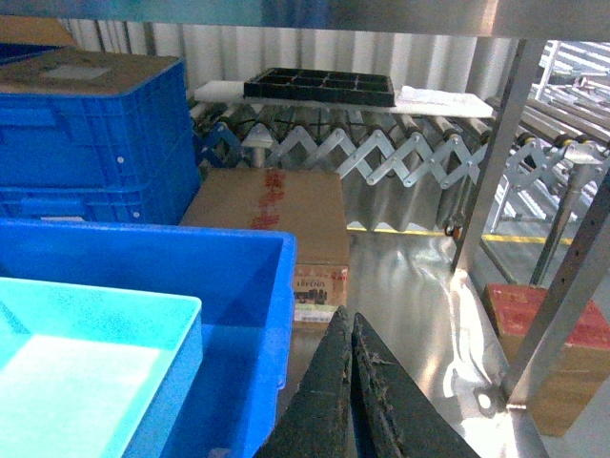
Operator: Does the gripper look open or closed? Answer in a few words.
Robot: It looks closed.
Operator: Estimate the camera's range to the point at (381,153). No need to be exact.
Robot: 1.14 meters
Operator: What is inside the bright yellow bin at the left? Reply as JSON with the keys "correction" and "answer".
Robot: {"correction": "The bin at the left is blue, not yellow.", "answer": "A pale, greenish-white surface or liner is visible inside it."}
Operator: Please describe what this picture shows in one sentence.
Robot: Blue bins and brown boxes sit among shiny metal posts and surfaces, with a dark, pointed gripper reaching in from the bottom edge.
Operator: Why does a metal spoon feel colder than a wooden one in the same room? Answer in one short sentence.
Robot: Metal conducts heat away from your hand faster than wood does.
